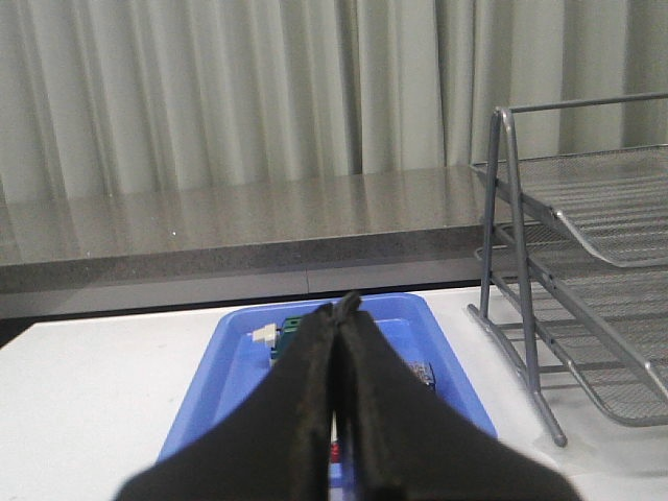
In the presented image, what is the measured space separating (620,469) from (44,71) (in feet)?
4.561

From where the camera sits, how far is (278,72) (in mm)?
1261

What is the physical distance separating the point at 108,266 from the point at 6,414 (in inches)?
10.06

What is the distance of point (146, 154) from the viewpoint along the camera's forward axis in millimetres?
1355

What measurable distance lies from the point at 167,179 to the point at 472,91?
820 millimetres

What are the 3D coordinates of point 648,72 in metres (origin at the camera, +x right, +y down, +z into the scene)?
(0.777, -0.383, 1.276)

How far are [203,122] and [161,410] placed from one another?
951 mm

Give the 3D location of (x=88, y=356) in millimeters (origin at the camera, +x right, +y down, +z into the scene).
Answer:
(-313, 164, 654)

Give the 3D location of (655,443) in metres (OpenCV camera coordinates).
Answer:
(0.255, 0.171, 0.408)

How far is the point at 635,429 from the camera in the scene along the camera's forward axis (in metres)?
0.427

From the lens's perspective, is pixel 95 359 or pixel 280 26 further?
pixel 280 26

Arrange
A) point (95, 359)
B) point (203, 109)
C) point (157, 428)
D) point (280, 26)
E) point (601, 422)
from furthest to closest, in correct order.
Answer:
point (203, 109) > point (280, 26) > point (95, 359) > point (157, 428) > point (601, 422)

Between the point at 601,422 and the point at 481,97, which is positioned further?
the point at 481,97

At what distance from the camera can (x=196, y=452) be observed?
6.6 centimetres

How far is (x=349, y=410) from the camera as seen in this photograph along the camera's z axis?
0.299 feet

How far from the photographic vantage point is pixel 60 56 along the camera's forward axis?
1.270 m

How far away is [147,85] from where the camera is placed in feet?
4.297

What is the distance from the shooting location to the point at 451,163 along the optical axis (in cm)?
132.4

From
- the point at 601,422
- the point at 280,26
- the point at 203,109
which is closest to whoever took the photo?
the point at 601,422

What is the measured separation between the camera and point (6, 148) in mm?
1304

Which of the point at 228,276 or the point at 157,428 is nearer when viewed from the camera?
the point at 157,428

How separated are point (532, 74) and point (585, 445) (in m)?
1.060

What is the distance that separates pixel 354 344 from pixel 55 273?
782mm
